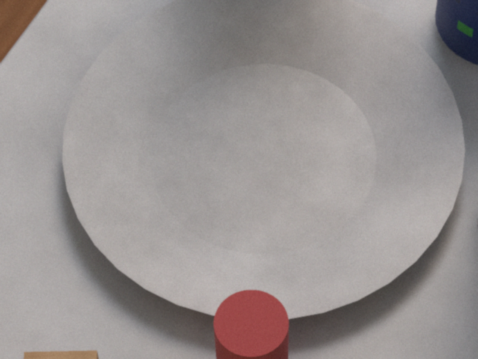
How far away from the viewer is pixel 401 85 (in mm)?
863

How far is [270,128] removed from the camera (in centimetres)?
86.1

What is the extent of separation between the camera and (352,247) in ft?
2.68

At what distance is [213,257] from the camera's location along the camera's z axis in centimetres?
81.7

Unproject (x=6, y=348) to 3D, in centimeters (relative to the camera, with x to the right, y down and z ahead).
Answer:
(-11.3, 8.2, 80.1)

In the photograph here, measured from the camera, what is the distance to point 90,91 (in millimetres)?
860

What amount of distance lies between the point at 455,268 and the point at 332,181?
7.8 cm

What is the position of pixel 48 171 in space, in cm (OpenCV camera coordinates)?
(-9.8, -0.4, 85.4)

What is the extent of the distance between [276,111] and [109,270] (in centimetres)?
12.5

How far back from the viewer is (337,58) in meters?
0.88

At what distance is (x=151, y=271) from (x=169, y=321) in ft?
0.09

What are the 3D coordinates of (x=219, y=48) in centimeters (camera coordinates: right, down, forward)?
(-1.0, -7.0, 88.4)

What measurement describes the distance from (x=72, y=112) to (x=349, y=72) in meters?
0.15

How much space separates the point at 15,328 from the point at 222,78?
0.18 metres

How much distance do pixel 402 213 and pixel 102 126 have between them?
16.1cm

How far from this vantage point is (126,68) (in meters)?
0.87

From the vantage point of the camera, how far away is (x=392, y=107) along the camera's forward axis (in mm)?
860

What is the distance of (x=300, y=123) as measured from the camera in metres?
0.86

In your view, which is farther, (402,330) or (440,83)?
(440,83)
